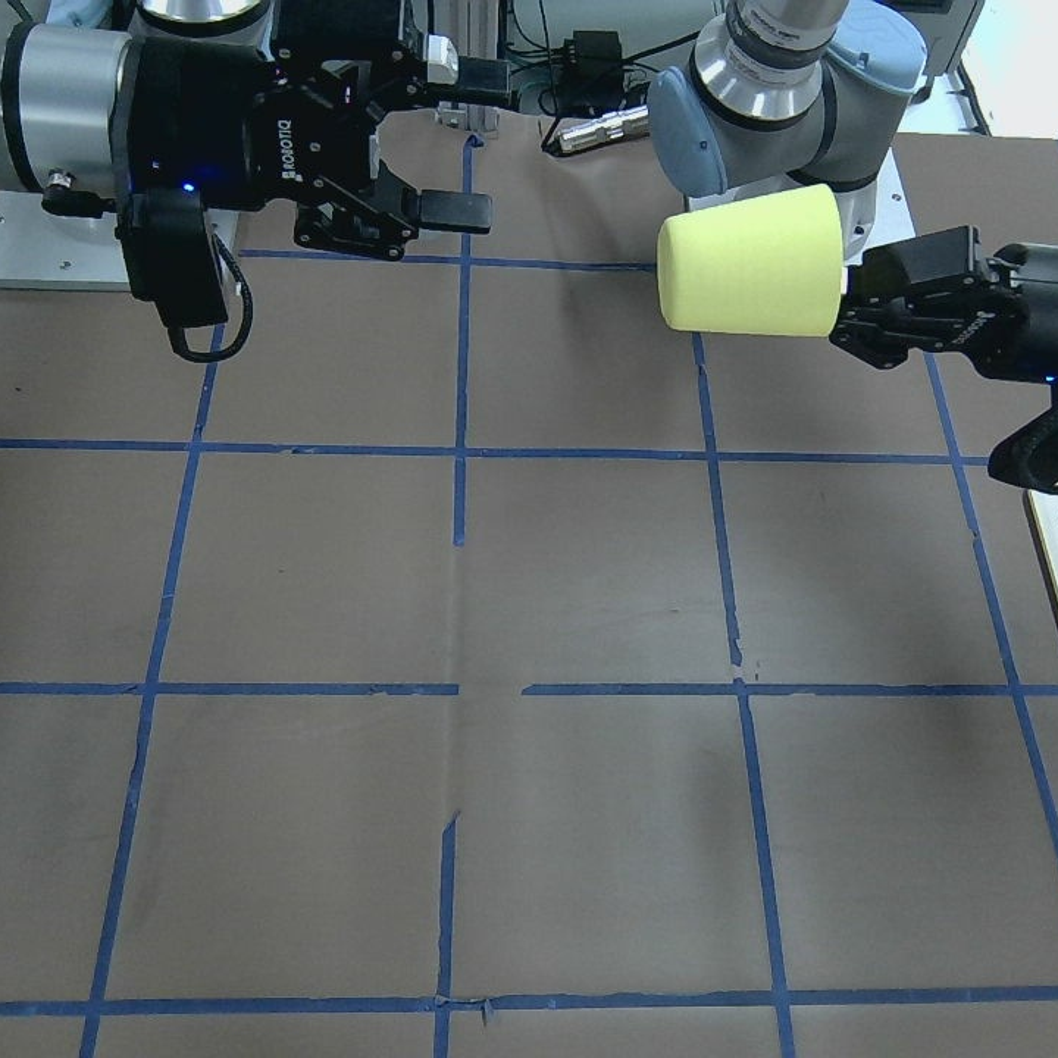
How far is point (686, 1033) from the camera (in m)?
0.731
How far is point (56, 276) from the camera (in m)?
1.039
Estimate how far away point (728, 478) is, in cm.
97.3
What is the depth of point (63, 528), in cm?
90.9
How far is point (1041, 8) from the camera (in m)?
2.660
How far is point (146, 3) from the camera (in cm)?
87.7
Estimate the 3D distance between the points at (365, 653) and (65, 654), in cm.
24.7
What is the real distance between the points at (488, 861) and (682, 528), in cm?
34.7
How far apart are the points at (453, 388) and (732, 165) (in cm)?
33.0
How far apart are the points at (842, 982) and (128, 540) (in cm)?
68.7
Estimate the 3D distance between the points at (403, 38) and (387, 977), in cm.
61.2
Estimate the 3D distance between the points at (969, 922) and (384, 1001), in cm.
44.1
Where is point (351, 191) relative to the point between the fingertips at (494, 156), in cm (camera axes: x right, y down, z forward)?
-7.2, 1.6, 0.5
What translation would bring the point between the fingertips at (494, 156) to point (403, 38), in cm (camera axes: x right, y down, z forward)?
-3.6, -2.3, -7.3
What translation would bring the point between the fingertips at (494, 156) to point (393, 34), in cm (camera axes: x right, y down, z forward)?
-4.0, -2.4, -7.6
